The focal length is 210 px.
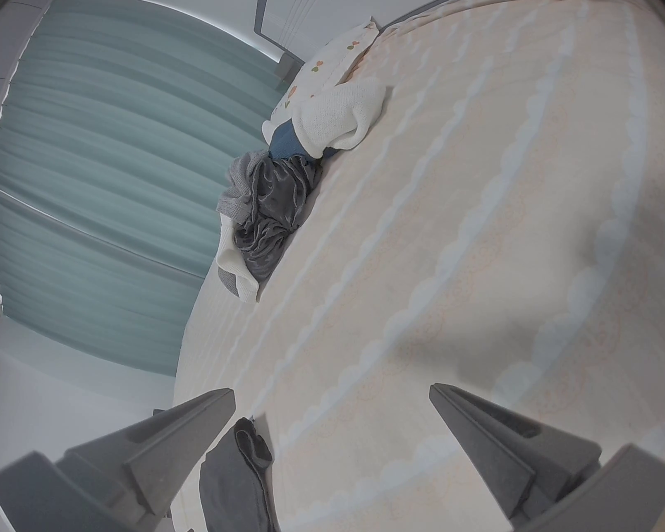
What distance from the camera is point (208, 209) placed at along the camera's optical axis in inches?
56.57

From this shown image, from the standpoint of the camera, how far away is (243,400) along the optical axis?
0.272m

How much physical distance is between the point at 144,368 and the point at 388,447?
3.086 meters

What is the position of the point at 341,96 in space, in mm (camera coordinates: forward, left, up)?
(251, -14, 230)

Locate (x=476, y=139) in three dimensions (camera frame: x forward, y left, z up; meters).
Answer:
(0.140, -0.114, 0.103)

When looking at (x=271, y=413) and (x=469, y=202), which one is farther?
(x=271, y=413)

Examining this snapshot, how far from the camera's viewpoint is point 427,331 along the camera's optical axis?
122 millimetres

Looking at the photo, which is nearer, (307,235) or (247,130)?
(307,235)

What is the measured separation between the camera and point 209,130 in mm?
1176

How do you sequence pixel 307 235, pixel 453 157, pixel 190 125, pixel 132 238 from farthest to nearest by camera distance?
pixel 132 238
pixel 190 125
pixel 307 235
pixel 453 157

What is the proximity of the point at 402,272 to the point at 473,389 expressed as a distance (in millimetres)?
91

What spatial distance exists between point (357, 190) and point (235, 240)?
20.1cm

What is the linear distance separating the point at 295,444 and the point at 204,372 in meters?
0.512

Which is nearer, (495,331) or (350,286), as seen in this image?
(495,331)

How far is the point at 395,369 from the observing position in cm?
12.7

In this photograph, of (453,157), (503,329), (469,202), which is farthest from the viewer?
(453,157)

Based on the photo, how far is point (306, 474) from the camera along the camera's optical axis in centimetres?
13.5

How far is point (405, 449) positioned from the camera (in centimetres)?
9.6

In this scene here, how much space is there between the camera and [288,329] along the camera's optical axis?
24.6cm

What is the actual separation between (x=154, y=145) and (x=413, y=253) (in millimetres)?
1736

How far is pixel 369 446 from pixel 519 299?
128mm

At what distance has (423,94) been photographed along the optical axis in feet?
0.706

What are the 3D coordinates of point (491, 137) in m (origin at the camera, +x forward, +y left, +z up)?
(0.129, -0.121, 0.101)
